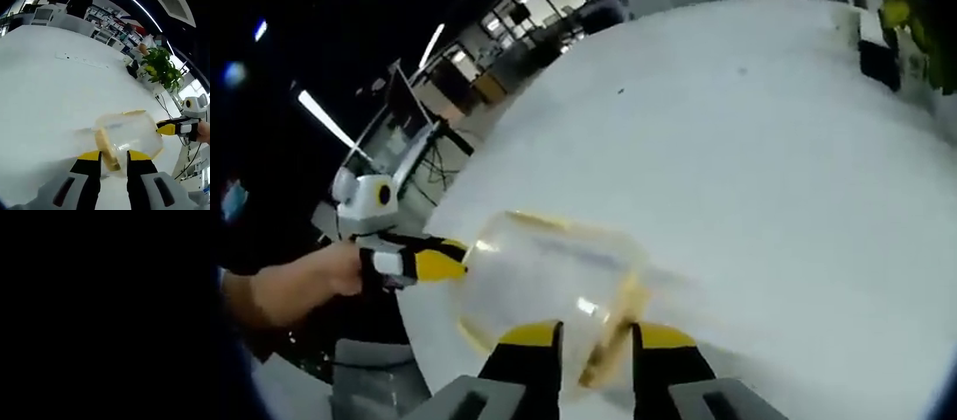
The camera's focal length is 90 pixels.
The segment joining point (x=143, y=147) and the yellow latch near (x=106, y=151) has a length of 111 mm.
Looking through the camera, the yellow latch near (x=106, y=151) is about 113 mm away.
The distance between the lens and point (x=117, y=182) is 146 mm.
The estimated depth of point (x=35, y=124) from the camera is 136 mm.
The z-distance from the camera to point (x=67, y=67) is 283 mm.
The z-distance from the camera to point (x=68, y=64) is 294 mm.
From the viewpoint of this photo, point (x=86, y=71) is 325 mm away.
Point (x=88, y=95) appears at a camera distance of 262 mm.
